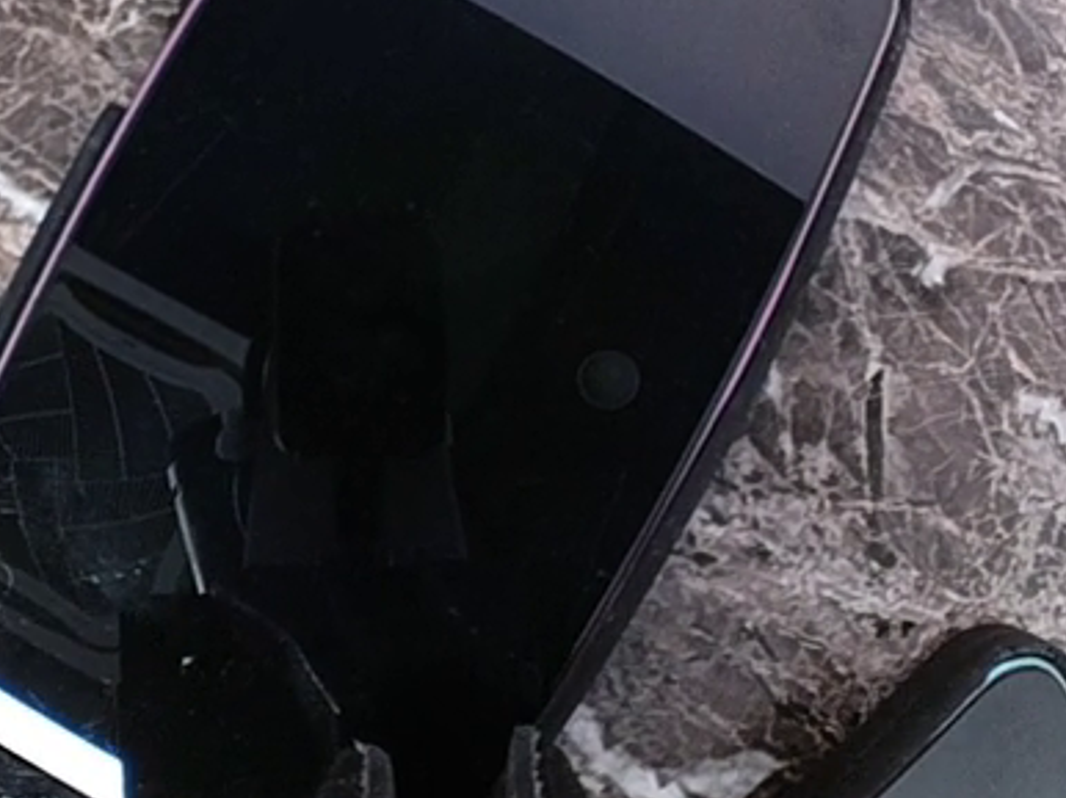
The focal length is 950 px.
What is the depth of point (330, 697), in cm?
9.3
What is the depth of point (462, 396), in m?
0.09
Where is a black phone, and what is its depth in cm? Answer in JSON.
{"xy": [388, 329], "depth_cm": 9.4}
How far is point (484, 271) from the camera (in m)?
0.09
